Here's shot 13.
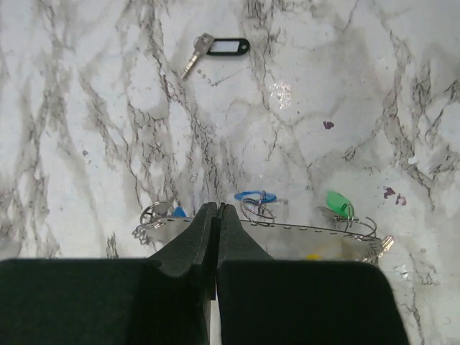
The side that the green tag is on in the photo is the right.
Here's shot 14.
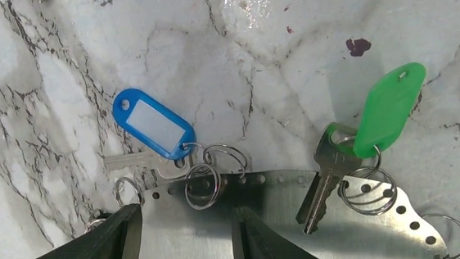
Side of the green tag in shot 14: right.
